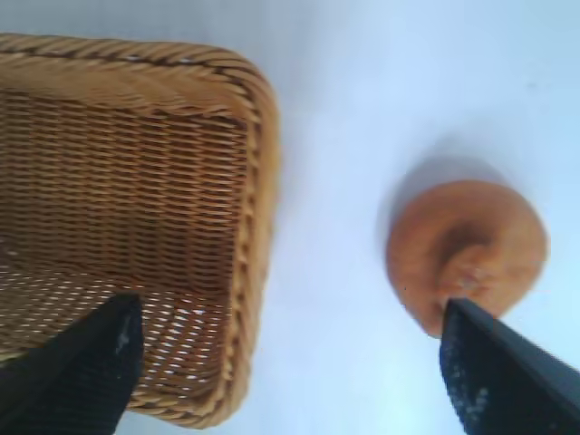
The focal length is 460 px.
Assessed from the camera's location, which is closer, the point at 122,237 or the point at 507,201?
the point at 507,201

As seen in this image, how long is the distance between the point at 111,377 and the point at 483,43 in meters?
0.244

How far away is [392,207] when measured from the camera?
0.280 meters

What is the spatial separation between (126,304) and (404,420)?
250 millimetres

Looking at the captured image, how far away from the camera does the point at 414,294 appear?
0.800 ft

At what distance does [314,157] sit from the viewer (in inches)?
11.33

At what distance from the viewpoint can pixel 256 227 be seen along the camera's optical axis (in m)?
0.204

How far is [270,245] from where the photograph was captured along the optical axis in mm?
304

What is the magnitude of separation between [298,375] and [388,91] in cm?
19.4

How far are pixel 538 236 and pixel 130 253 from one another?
0.837ft

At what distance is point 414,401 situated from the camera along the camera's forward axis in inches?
11.71

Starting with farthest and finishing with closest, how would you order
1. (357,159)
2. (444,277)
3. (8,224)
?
(8,224), (357,159), (444,277)

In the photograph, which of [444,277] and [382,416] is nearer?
[444,277]

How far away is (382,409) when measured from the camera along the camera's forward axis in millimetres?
303

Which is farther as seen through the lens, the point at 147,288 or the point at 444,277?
the point at 147,288

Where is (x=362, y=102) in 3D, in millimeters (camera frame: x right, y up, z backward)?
(41, 62, -275)

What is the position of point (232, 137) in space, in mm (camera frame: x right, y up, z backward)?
(-38, 44, -294)

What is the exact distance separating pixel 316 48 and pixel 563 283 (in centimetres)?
19.5

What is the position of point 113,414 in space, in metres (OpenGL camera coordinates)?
(-0.040, -0.046, -0.105)

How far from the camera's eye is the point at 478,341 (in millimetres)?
102

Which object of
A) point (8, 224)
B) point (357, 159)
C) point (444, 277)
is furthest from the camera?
point (8, 224)

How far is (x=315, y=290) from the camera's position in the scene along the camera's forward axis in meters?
0.302

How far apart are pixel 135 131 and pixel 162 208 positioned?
0.054 m
